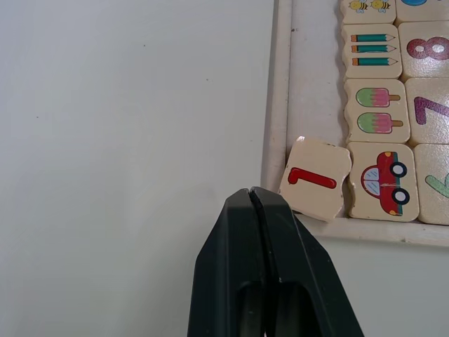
1. The tile at (x=382, y=177) less wide than 2 in? Write 1 for yes and 0 for no.
1
2. i need the depth for the tile at (x=382, y=177)
Use inches. Tell me briefly.
4.8 in or so.
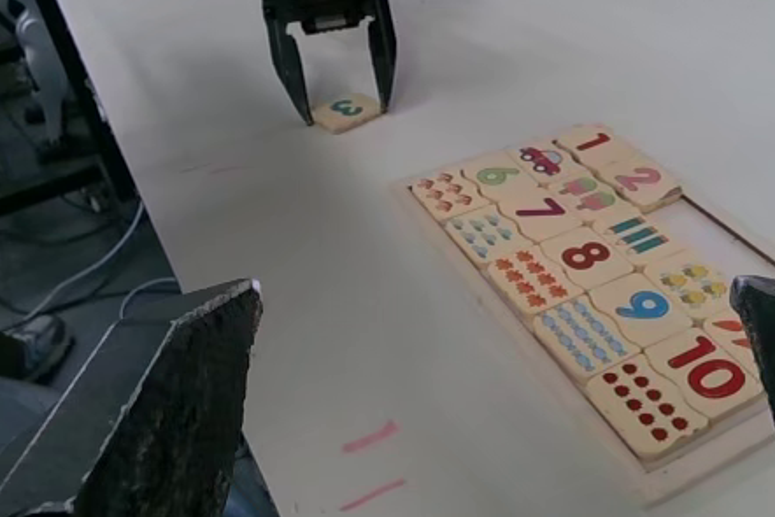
3. i need the depth for the tile at (x=644, y=405)
Use inches. Tell me briefly.
9.4 in or so.
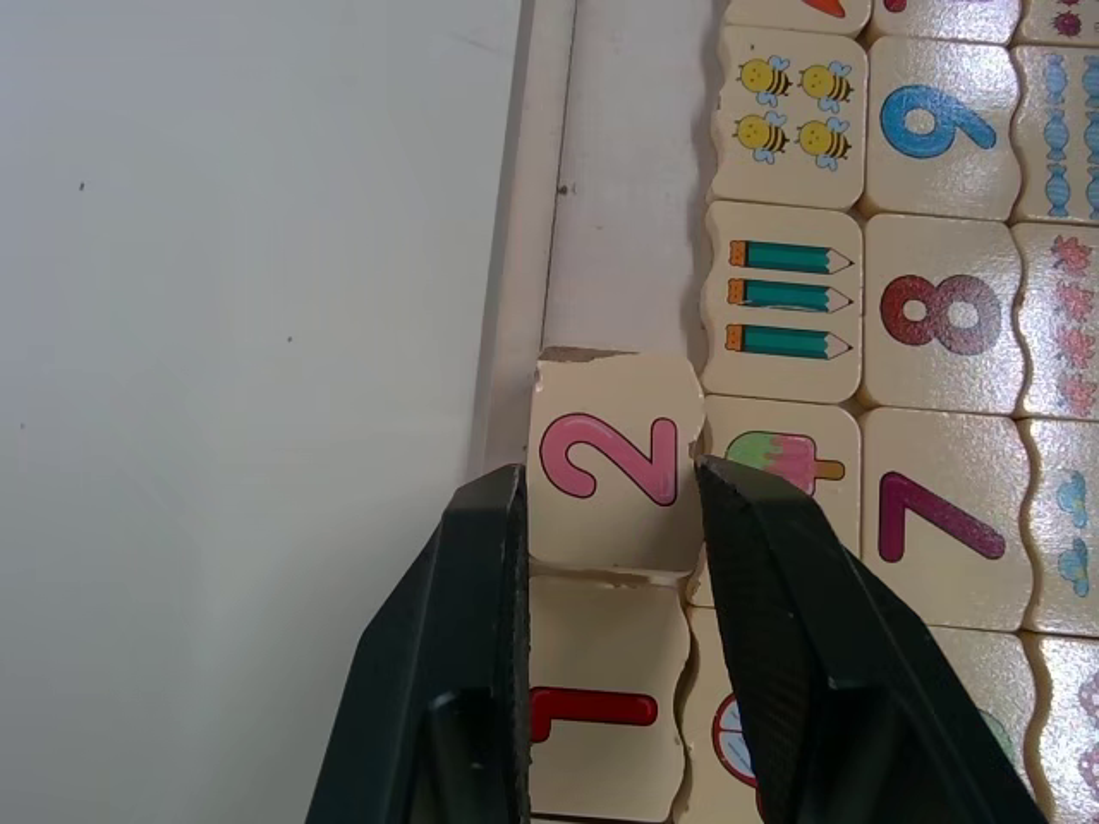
4. i need the depth for the tile at (x=940, y=158)
Use inches. Tell me briefly.
4.9 in or so.
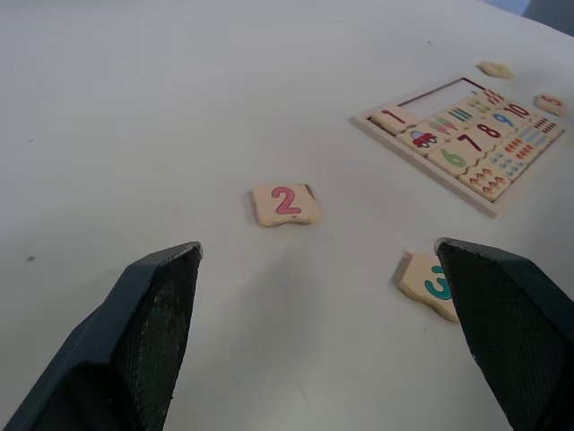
5. i need the depth for the puzzle board at (x=485, y=144)
Use inches. Tell me briefly.
11.3 in or so.
